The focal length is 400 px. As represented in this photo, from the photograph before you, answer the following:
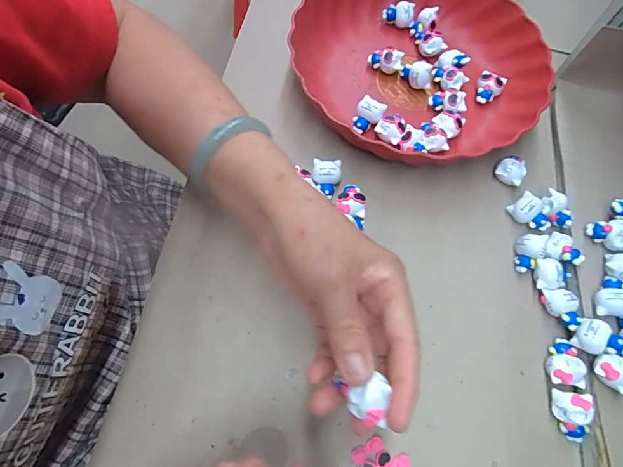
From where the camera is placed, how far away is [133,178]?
43.9cm

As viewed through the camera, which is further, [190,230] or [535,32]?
[535,32]

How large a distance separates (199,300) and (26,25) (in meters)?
0.207

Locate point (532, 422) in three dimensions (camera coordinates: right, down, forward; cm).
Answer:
(16.3, 14.0, 29.7)

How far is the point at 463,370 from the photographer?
309 mm

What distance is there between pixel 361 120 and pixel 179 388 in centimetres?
27.7

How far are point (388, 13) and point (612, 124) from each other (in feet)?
0.840

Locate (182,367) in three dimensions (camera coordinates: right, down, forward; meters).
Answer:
(-0.095, 0.099, 0.298)

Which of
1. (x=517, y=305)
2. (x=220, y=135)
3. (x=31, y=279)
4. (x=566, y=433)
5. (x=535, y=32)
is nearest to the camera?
(x=31, y=279)

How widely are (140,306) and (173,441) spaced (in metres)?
0.119

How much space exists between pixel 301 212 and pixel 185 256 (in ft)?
0.493

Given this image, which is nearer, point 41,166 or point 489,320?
point 41,166

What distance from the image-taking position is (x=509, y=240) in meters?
0.355

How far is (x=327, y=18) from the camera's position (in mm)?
429

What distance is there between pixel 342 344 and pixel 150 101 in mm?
215

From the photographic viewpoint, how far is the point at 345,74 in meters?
0.421

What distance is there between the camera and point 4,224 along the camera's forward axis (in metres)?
0.210

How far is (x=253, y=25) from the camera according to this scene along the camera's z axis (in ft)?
1.590

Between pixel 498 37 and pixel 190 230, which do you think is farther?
pixel 498 37

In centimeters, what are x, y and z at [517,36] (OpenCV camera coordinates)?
(21.3, -20.4, 41.5)

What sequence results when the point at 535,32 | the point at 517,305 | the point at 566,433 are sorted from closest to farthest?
1. the point at 566,433
2. the point at 517,305
3. the point at 535,32

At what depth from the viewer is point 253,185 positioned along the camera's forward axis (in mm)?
249

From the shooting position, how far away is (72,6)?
0.258 m
